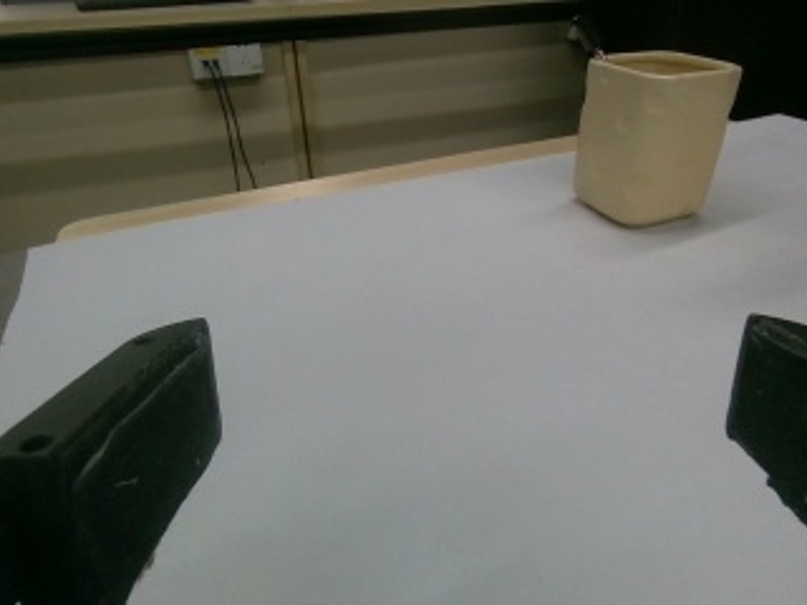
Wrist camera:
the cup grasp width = 10 cm
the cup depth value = 36 cm
